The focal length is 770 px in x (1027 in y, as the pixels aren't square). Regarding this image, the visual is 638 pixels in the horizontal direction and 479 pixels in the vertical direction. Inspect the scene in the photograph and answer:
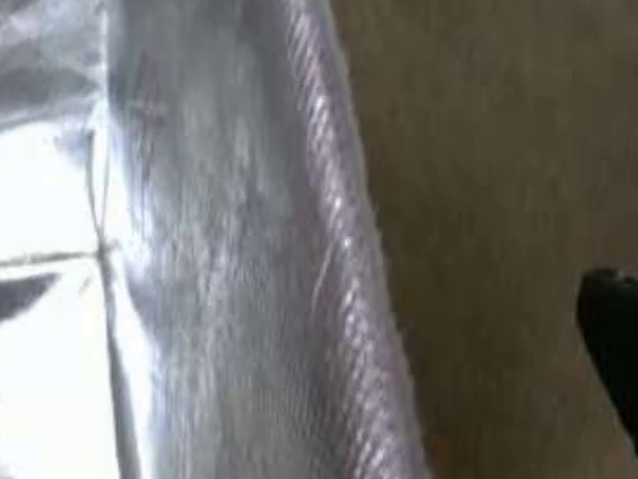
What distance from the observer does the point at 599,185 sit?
0.503m

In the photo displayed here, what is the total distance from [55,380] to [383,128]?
0.226 meters

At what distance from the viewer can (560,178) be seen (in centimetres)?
49.4

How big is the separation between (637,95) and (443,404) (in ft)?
0.791

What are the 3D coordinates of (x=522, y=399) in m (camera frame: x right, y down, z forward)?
(0.105, 0.064, 0.424)

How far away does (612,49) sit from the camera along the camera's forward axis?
55.6 cm

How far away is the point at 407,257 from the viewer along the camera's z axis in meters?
0.437

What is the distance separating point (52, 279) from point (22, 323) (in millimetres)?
21

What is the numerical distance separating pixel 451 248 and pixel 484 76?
4.22 inches

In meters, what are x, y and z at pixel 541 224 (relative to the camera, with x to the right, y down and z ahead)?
(0.128, -0.006, 0.476)

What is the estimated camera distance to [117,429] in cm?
33.9

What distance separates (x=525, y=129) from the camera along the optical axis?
1.649 feet

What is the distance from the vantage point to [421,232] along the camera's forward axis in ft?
1.467

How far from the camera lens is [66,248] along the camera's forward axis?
13.93 inches

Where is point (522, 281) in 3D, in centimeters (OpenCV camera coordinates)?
(11.2, 1.8, 45.5)

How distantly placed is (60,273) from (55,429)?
0.186 feet

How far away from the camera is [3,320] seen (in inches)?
13.41
